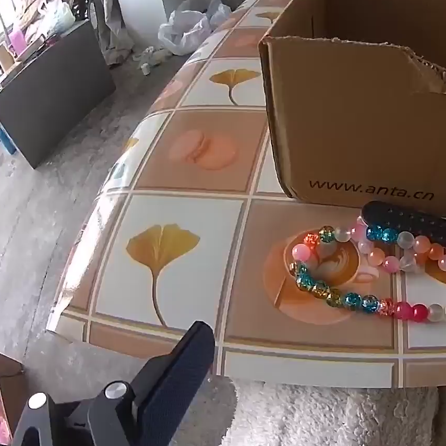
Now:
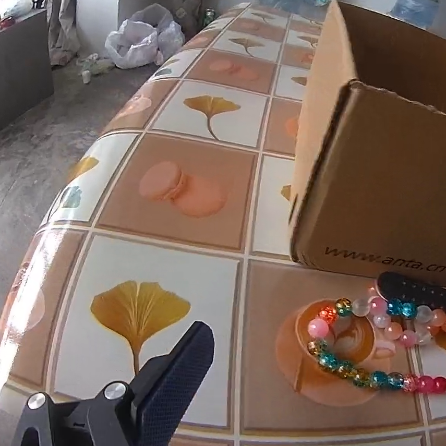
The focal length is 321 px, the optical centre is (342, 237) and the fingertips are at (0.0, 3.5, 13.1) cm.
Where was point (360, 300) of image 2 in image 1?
[341, 227]
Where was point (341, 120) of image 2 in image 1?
[270, 71]
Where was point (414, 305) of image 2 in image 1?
[396, 231]
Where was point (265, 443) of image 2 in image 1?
[243, 350]
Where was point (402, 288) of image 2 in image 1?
[388, 216]
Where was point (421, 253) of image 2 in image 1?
[404, 181]
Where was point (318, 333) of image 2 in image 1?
[300, 257]
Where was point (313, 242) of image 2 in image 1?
[295, 178]
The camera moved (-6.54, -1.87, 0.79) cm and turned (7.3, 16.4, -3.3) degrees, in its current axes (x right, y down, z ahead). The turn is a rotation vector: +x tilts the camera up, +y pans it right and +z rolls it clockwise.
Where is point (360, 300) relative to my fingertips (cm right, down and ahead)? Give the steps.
In image 1: (341, 227)
Lens distortion: small
Without the rotation = (341, 227) rotated by (-7.3, -16.4, 3.3) degrees = (246, 266)
Parallax in x = 246 - 360 = -114 px
Pixels from centre = 246 - 342 = -96 px
Depth = (focal length * move right - pixels from centre * move ahead) / parallax = (321 * (-6.54) - (-96) * 0.79) / (-114) = (-2099.34 - (-75.84)) / (-114) = -2023.5 / (-114) = 17.8 cm
Right of the camera = (x - centre x) * depth / focal length = (360 - 342) * 17.8 / 321 = 1.0 cm
Down from the camera = (y - centre y) * depth / focal length = (300 - 237) * 17.8 / 321 = 3.5 cm
From the fingertips = (right, down, depth) - fingertips = (1.0, 3.5, 17.8) - (0.0, 3.5, 13.1) = (1.0, 0.0, 4.7) cm
Is that point where the fingertips would close? no
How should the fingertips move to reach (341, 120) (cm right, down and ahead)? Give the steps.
In image 1: (270, 71)
Lens distortion: large, but it mostly cancels out here
Without the rotation = (270, 71) rotated by (-7.3, -16.4, 3.3) degrees = (181, 99)
Parallax in x = 181 - 341 = -160 px
Pixels from centre = 181 - 342 = -161 px
Depth = (focal length * move right - pixels from centre * move ahead) / parallax = (321 * (-6.54) - (-161) * 0.79) / (-160) = (-2099.34 - (-127.19)) / (-160) = -1972.15 / (-160) = 12.3 cm
Right of the camera ~ 0.0 cm
Down from the camera ~ -4.7 cm
From the fingertips = (right, down, depth) - fingertips = (0.0, -4.7, 12.3) - (0.0, 3.5, 13.1) = (0.0, -8.2, -0.8) cm
Is that point where the fingertips would close? no
